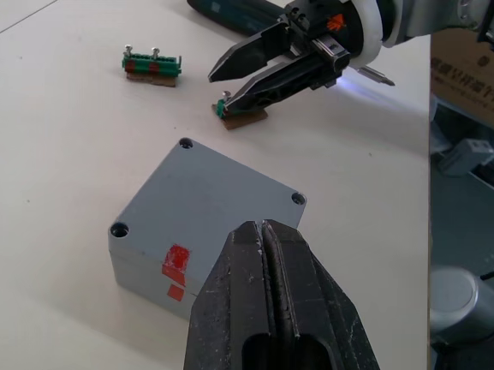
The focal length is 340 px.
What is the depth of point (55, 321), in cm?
16.6
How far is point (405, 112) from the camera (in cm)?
35.1
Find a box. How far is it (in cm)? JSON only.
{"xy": [168, 237], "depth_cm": 14.7}
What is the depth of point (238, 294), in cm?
6.4
